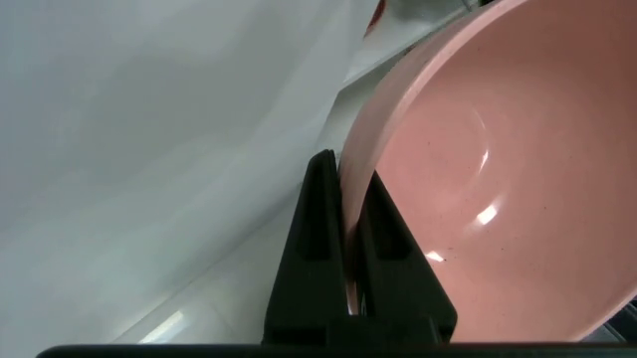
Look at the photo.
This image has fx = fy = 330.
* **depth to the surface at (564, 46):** 12.2 centimeters
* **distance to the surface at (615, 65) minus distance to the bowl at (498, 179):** -3.5 centimeters
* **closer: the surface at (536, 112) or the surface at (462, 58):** the surface at (462, 58)
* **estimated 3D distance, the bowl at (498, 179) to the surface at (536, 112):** 3.4 centimeters
